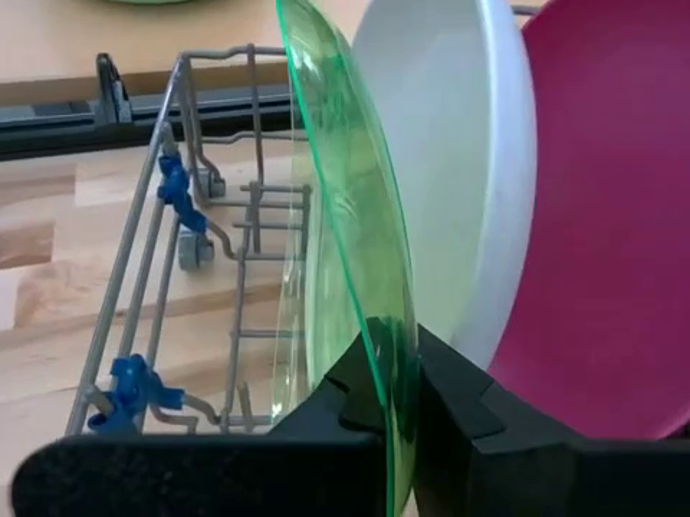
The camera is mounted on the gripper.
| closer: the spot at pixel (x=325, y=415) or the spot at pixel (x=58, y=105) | The spot at pixel (x=325, y=415). |
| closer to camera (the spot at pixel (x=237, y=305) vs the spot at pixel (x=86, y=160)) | The spot at pixel (x=237, y=305). |
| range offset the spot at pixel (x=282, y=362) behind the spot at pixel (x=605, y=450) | 246 millimetres. |
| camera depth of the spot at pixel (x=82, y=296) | 289 millimetres. |
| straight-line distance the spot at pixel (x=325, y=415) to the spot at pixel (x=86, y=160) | 357 millimetres. |
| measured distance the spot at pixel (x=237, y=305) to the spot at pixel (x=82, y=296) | 97 millimetres. |
